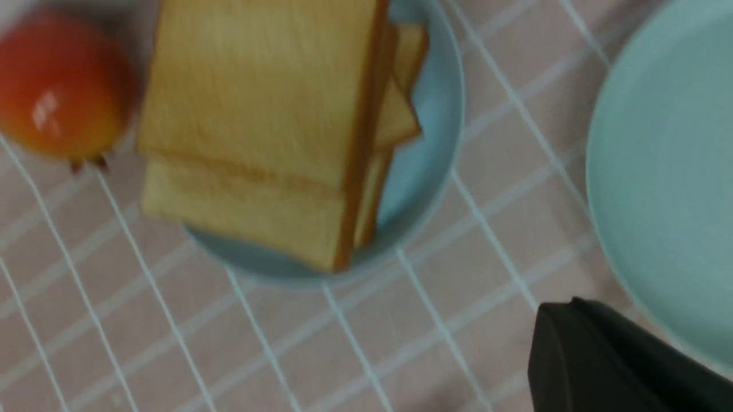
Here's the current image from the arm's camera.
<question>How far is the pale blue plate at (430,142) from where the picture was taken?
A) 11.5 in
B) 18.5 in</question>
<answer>A</answer>
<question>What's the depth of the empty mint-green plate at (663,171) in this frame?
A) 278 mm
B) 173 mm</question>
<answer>A</answer>
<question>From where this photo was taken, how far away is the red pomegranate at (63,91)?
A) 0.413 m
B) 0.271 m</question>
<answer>B</answer>
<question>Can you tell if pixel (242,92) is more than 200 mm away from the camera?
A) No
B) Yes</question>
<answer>B</answer>
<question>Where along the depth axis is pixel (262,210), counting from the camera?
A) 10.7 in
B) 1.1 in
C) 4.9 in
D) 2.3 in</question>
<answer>A</answer>
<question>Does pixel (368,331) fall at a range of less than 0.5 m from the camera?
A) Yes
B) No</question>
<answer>A</answer>
